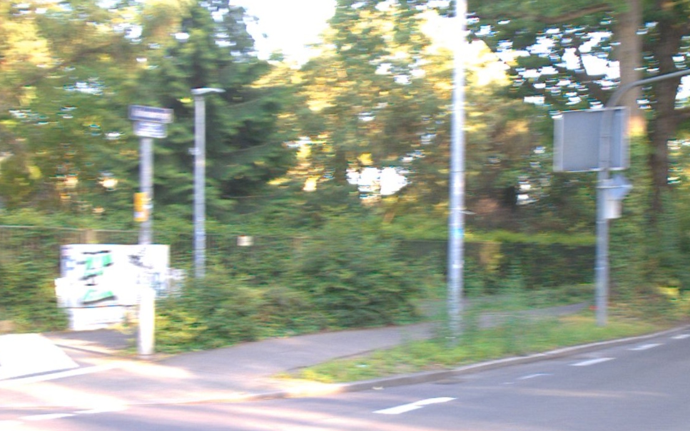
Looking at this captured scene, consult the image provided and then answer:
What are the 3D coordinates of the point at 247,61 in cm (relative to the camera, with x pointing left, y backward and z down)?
(245, -2582, -371)

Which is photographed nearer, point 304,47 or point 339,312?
point 339,312

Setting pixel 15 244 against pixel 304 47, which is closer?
pixel 15 244

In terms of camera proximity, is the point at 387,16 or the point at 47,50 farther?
the point at 47,50

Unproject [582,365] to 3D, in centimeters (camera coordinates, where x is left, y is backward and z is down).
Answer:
(-377, -1584, 226)

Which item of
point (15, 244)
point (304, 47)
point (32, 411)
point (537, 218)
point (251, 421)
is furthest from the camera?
point (537, 218)

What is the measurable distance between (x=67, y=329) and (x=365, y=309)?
5.56 m

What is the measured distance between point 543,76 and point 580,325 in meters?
10.7

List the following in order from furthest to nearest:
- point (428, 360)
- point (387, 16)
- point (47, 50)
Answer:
point (47, 50) > point (387, 16) > point (428, 360)

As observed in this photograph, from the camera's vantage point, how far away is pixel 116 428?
31.9ft

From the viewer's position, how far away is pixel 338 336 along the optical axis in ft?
58.2

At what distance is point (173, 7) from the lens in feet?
69.7

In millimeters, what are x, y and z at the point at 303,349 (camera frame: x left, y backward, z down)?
(660, -15958, 2013)

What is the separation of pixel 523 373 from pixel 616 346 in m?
5.06

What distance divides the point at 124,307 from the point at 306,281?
351 centimetres

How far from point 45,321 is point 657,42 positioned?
1835 cm

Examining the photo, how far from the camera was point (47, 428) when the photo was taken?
9.75 meters

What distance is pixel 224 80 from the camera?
26.1 m

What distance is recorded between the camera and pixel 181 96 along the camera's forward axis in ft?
82.4

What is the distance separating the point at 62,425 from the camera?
9.96 metres

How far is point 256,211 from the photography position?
86.3ft

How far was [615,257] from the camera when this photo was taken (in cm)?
2376

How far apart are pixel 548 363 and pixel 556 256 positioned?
23.2 metres
